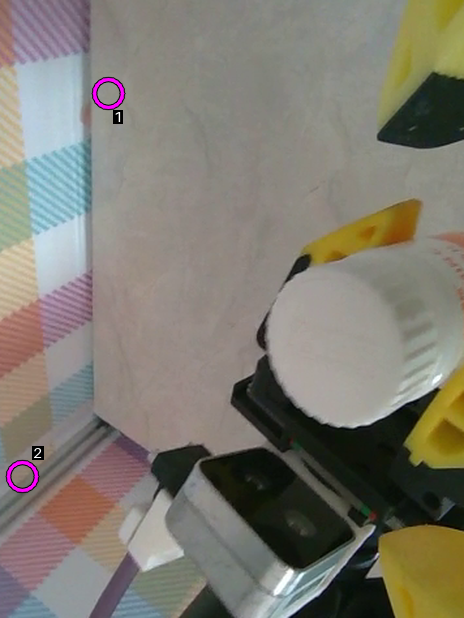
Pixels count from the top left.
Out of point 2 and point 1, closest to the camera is point 1.
